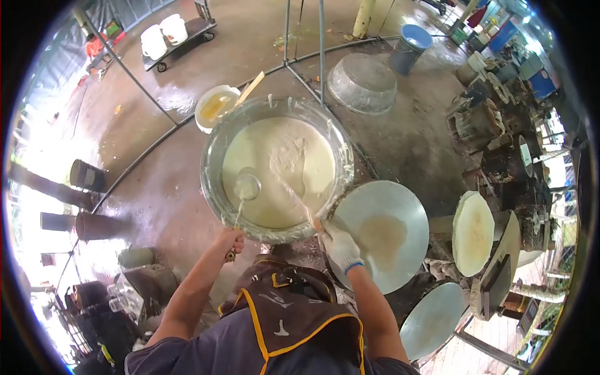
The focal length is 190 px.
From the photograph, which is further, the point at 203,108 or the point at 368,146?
the point at 368,146

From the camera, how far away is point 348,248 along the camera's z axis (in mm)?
443

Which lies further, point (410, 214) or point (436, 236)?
point (436, 236)

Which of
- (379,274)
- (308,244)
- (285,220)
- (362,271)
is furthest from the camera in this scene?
(308,244)

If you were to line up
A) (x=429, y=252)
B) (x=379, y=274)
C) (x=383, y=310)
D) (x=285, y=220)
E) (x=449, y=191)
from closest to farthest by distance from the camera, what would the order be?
(x=383, y=310) → (x=379, y=274) → (x=285, y=220) → (x=429, y=252) → (x=449, y=191)

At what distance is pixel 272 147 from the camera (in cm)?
77.9

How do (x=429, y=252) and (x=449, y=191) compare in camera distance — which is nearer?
(x=429, y=252)

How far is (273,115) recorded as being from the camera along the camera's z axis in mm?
791

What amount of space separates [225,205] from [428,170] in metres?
1.755

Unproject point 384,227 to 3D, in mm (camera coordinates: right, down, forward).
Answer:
(270, 122, 576)

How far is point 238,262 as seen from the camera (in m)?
1.259

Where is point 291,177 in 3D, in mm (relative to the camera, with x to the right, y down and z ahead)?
(-41, -52, 757)

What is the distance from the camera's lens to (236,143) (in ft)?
2.554

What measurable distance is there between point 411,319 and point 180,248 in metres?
1.631

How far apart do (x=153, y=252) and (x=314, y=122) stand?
1.664 meters

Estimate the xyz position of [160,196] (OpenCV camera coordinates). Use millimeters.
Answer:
(-1226, 55, 1345)

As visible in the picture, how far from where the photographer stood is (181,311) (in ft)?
0.921

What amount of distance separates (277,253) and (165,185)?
3.704 ft

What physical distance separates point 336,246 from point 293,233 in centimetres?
22.6

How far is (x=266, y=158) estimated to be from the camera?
0.768 metres

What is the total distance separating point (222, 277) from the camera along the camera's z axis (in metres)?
1.297

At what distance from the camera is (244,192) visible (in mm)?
659

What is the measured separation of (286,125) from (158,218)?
137.5 centimetres
